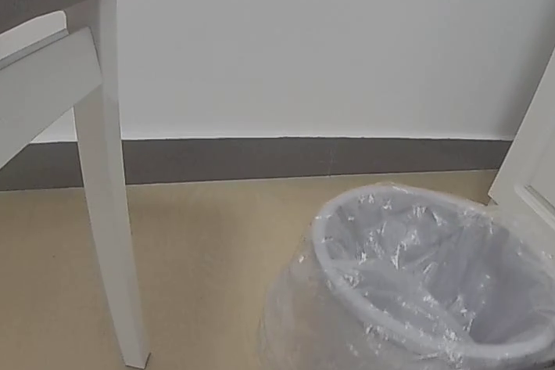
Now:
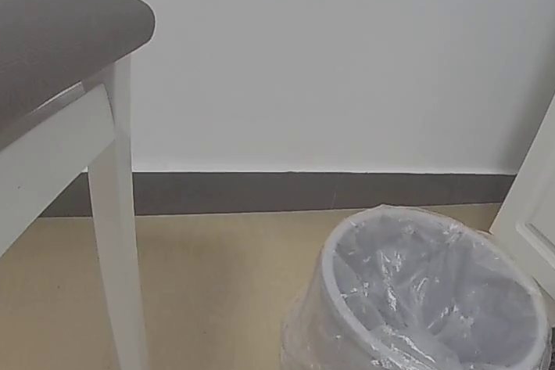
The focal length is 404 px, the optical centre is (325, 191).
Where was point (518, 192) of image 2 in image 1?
[515, 156]
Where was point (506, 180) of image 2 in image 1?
[504, 145]
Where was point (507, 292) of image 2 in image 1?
[506, 247]
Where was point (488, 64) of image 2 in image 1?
[484, 27]
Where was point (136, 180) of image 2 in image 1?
[126, 146]
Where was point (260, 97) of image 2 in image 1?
[253, 60]
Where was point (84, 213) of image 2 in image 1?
[76, 182]
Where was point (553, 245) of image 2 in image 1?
[551, 207]
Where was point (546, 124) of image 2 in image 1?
[543, 85]
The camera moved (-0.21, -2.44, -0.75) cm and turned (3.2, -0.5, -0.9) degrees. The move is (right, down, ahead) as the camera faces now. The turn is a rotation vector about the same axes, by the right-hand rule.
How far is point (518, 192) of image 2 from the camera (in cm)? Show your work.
Same point in image 1: (515, 156)
Lens distortion: too large to triangulate
Depth: about 70.3 cm
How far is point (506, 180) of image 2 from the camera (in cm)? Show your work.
Same point in image 1: (504, 145)
Lens distortion: too large to triangulate
Depth: about 102.1 cm
